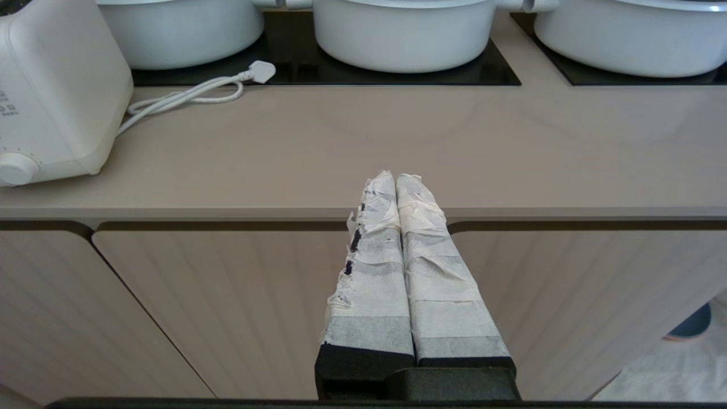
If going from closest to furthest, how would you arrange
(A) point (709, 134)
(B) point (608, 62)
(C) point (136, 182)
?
(C) point (136, 182)
(A) point (709, 134)
(B) point (608, 62)

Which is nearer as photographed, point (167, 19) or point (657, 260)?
point (657, 260)

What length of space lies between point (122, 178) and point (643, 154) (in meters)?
0.636

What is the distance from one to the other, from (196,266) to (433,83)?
0.441 meters

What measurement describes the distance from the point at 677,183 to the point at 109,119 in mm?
662

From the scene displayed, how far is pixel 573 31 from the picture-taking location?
0.618m

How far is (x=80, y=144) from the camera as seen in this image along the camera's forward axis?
1.224ft

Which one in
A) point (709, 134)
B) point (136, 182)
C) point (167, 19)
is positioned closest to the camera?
point (136, 182)

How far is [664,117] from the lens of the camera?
1.718 ft

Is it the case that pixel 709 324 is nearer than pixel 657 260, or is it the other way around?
pixel 657 260

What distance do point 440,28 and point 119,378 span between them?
86.0cm

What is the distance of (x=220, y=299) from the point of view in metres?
0.513

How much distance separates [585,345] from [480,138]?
414 millimetres

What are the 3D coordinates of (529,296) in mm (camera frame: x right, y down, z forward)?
(226, 122, 508)

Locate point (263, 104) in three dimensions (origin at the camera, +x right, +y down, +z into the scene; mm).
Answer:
(-152, -153, 541)

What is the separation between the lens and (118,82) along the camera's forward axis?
0.478 metres

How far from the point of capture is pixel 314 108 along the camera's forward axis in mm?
534

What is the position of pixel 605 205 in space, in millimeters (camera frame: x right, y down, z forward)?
(258, -3, 395)

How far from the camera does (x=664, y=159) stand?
1.484 feet

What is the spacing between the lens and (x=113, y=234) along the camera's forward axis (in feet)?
1.394

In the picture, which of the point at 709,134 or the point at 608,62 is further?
the point at 608,62

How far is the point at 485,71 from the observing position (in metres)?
0.620

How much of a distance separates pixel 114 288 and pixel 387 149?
417mm
